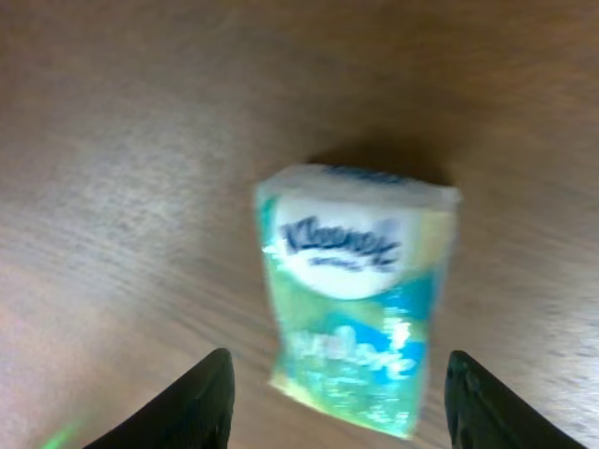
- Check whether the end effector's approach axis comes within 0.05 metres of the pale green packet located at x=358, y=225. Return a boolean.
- True
